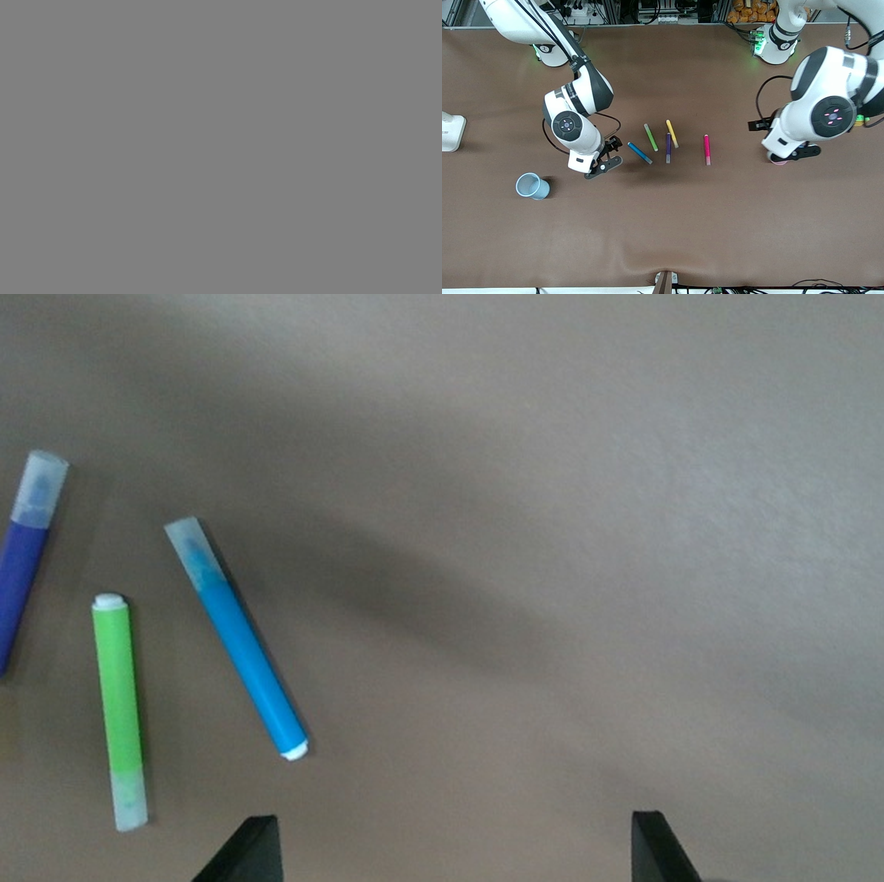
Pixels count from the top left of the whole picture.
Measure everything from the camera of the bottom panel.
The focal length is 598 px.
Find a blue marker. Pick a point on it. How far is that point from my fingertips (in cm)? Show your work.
Where the fingertips would meet: at (457, 824), depth ≈ 16.4 cm
Blue marker: at (239, 660), depth ≈ 29.3 cm
Forward = object depth − fingertip depth = 29.3 − 16.4 = 12.9 cm
Right of the fingertips ≈ -11.6 cm
Down from the fingertips ≈ -3.4 cm
Total distance = √(forward² + right² + down²) = √(12.9² + (-11.6)² + (-3.4)²) = 17.7 cm
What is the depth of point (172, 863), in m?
0.341
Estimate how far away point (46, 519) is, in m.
0.290
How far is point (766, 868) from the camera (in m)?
0.316
